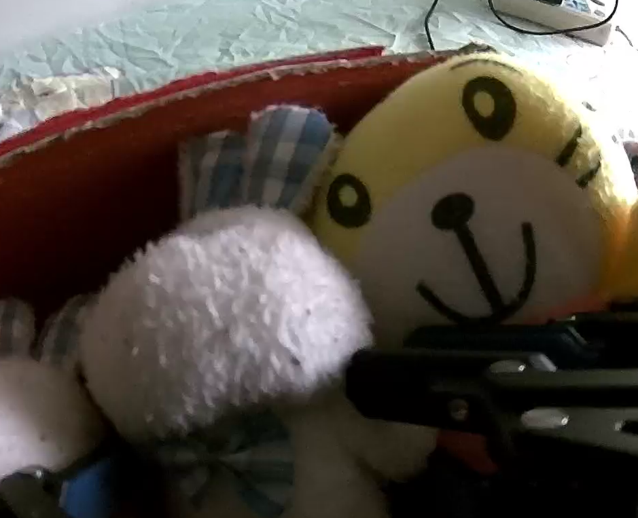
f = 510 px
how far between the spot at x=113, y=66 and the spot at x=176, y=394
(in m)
Straight line: 0.398 metres.

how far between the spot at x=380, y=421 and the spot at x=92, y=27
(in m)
Straight line: 0.519 metres.

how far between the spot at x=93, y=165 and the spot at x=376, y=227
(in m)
Straight line: 0.105 metres.

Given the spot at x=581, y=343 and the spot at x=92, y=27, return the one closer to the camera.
The spot at x=581, y=343 is nearer the lens.

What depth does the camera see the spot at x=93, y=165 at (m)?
0.172 metres.

